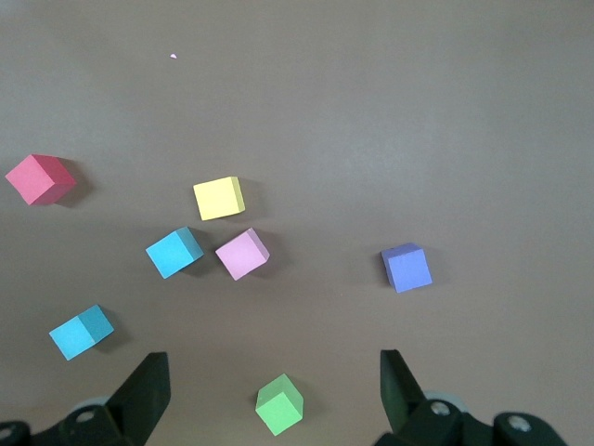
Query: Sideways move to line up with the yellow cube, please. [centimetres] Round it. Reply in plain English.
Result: The off-center distance of the yellow cube from the gripper centerline is 11 cm to the left.
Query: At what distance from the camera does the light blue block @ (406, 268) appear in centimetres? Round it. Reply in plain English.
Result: From the lens, the light blue block @ (406, 268) is about 57 cm away.
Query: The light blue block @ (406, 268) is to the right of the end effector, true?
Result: Yes
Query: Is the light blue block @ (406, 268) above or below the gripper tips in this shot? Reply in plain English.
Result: In the shot, the light blue block @ (406, 268) is above the gripper tips.
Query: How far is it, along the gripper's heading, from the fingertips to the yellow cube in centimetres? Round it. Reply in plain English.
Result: The approach depth from the fingertips to the yellow cube is about 42 cm.
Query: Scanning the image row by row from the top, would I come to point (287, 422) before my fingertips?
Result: No.
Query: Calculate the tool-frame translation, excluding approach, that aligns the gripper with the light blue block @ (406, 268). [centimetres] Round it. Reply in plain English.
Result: To line the gripper up with the light blue block @ (406, 268) in its own frame, it should move 19 cm to the right and 6 cm down.
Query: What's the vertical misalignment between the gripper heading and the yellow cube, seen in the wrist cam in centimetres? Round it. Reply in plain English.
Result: The gripper's vertical error to the yellow cube, expressed in its own frame, is 6 cm up.
